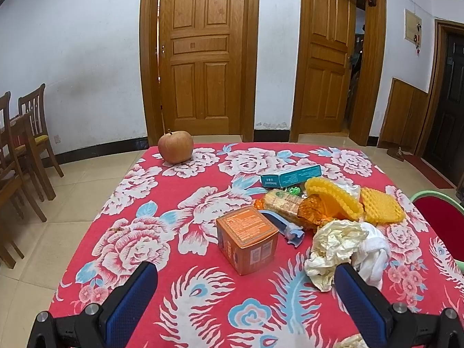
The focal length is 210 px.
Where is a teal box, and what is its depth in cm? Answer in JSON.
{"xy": [291, 177], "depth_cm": 30.4}
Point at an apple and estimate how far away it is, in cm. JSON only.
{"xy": [175, 146], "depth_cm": 36.7}
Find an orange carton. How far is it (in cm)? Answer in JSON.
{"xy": [247, 239], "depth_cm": 18.9}
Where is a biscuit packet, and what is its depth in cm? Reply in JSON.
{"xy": [283, 204], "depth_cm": 26.9}
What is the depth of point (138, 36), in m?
1.14
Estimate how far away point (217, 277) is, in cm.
20.3
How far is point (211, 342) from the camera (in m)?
0.15
